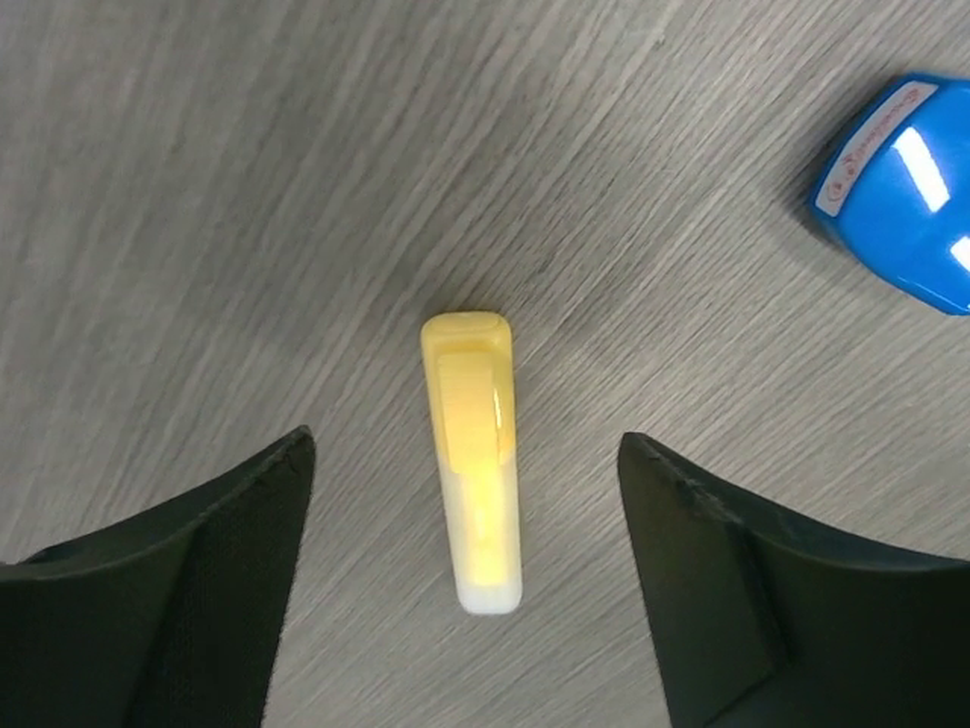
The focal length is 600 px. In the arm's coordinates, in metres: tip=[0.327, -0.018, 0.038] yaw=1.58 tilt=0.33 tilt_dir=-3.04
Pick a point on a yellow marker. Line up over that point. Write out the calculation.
Yellow marker: pixel (475, 455)
Spot straight below the gripper: (474, 413)
Error right in the image ~ 0.001 m
Error up in the image ~ -0.015 m
Image right, in the arm's axes = (cos(yaw), sin(yaw)) = (cos(1.58), sin(1.58)) = (-0.009, 1.000)
Image up, in the arm's axes = (-sin(yaw), cos(yaw)) = (-1.000, -0.009)
Move = error right * image right + error up * image up = 0.001 * (-0.009, 1.000) + (-0.015) * (-1.000, -0.009) = (0.015, 0.001) m
Goal = tip + move = (0.327, -0.018) + (0.015, 0.001) = (0.342, -0.017) m
Distance to move = sqrt(0.015**2 + 0.001**2) = 0.015 m
Lined up before the move (within 0.02 m)? 0.015 < 0.02, so yes
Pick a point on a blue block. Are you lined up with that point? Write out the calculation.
Blue block: pixel (902, 190)
Spot straight below the gripper: (474, 413)
Error right in the image ~ 0.091 m
Error up in the image ~ 0.061 m
Image right, in the arm's axes = (cos(yaw), sin(yaw)) = (cos(1.58), sin(1.58)) = (-0.009, 1.000)
Image up, in the arm's axes = (-sin(yaw), cos(yaw)) = (-1.000, -0.009)
Move = error right * image right + error up * image up = 0.091 * (-0.009, 1.000) + 0.061 * (-1.000, -0.009) = (-0.062, 0.090) m
Goal = tip + move = (0.327, -0.018) + (-0.062, 0.090) = (0.265, 0.072) m
Distance to move = sqrt((-0.062)**2 + 0.090**2) = 0.109 m
Lined up (within 0.02 m)? 0.109 >= 0.02, so no
